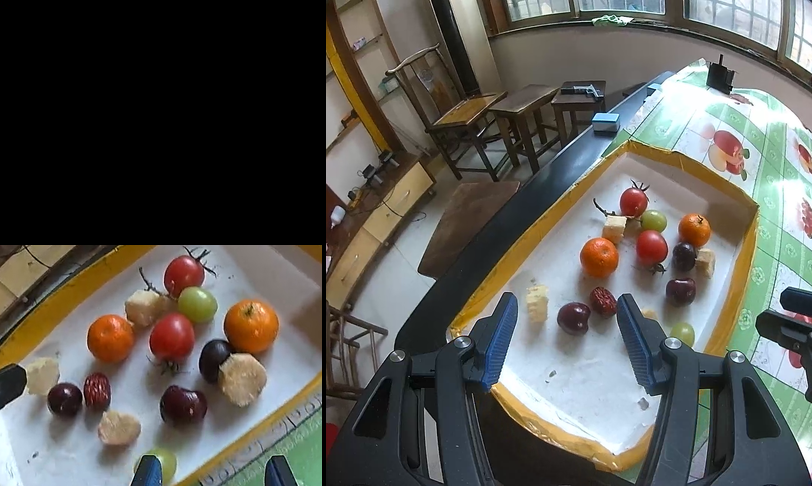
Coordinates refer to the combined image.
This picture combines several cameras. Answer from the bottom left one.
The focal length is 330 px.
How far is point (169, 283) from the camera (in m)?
0.239
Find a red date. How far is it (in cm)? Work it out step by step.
Position in the image: (97, 390)
Edges: (97, 372), (97, 412)
Size in pixels = 412 − 372 = 40 px
True size ≈ 2.9 cm
Depth = focal length × true size ÷ size in pixels = 330 × 2.9 ÷ 40 = 23.9 cm
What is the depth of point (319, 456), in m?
0.186
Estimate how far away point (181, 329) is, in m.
0.216
